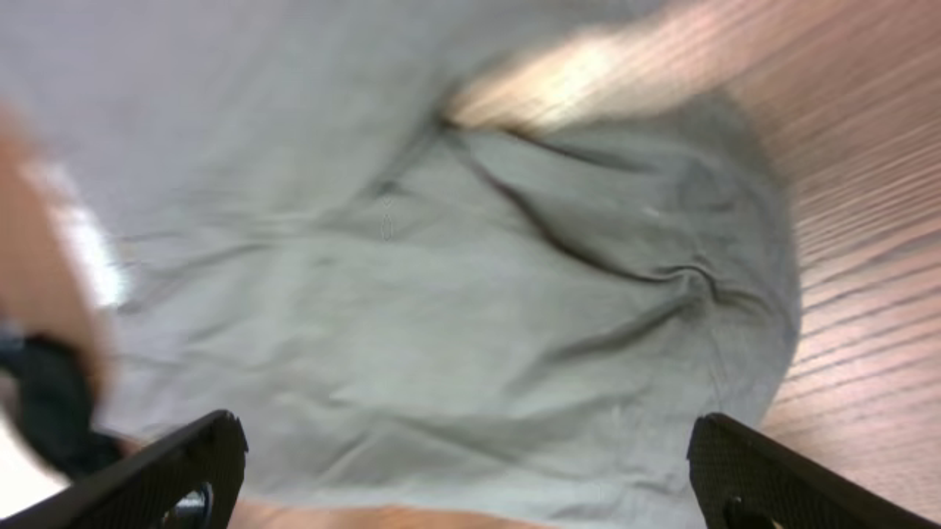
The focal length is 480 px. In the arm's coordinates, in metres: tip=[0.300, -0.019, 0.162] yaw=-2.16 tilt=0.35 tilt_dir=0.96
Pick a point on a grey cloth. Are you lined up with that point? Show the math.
Grey cloth: pixel (452, 369)
Going straight down, the gripper lands at: (585, 203)
Offset right in the picture ≈ -0.075 m
Offset up in the picture ≈ -0.122 m
Picture right, in the arm's axes = (cos(yaw), sin(yaw)) = (cos(-2.16), sin(-2.16)) = (-0.556, -0.831)
Picture up, in the arm's axes = (-sin(yaw), cos(yaw)) = (0.831, -0.556)
Move = offset right · picture right + offset up · picture up = -0.075 · (-0.556, -0.831) + (-0.122) · (0.831, -0.556) = (-0.060, 0.130) m
Goal = tip + move = (0.300, -0.019) + (-0.060, 0.130) = (0.240, 0.111) m
Length of the move = √((-0.060)² + 0.130²) = 0.143 m
Lined up (within 0.02 m)? 0.143 ≥ 0.02, so no
